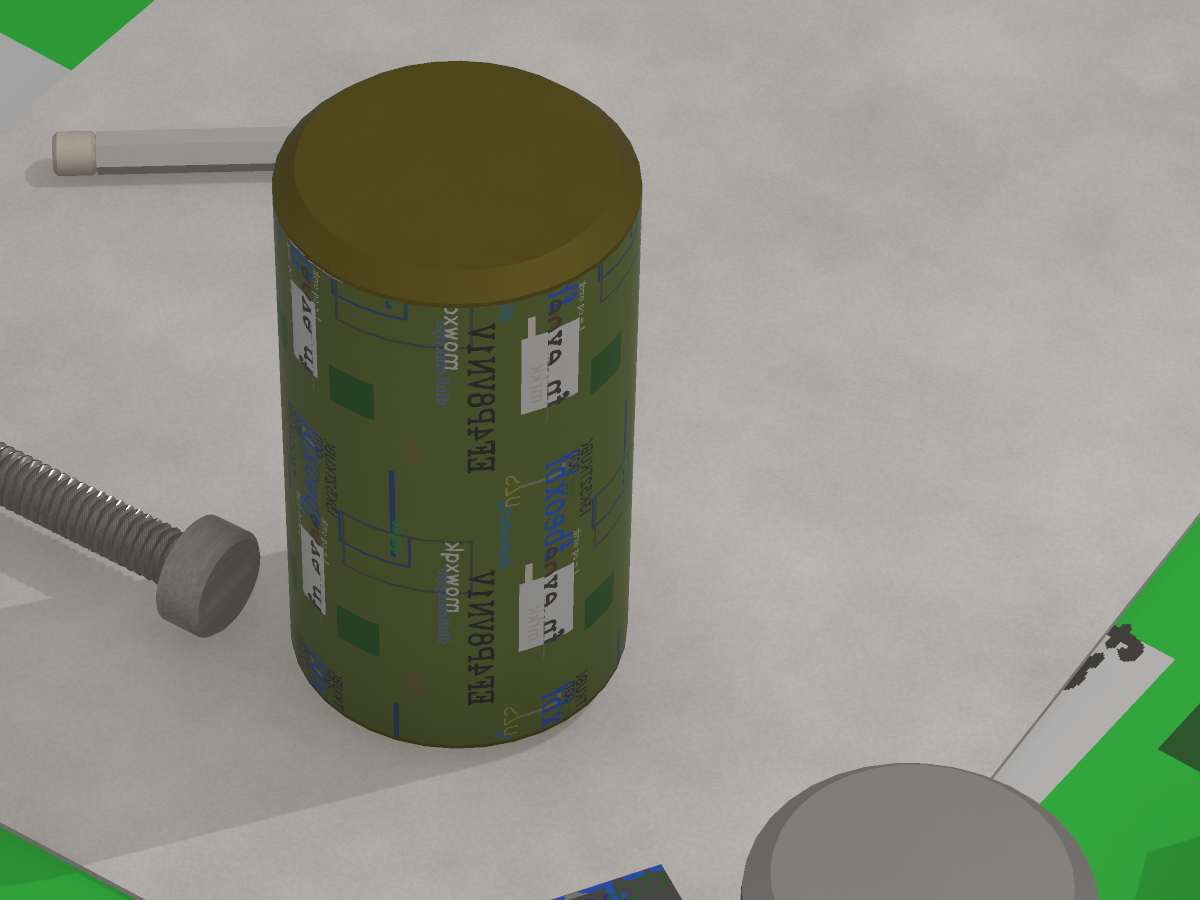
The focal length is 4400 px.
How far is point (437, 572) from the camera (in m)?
0.806
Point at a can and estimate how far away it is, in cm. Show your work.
Position in the image: (458, 399)
Edges: (457, 61), (457, 748)
Size in the image = 748 - 61 = 687 px
True size ≈ 13.3 cm
Depth = focal length × true size / size in the image = 4400 × 13.3 / 687 = 85.2 cm
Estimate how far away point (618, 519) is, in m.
0.825
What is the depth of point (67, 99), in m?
0.984
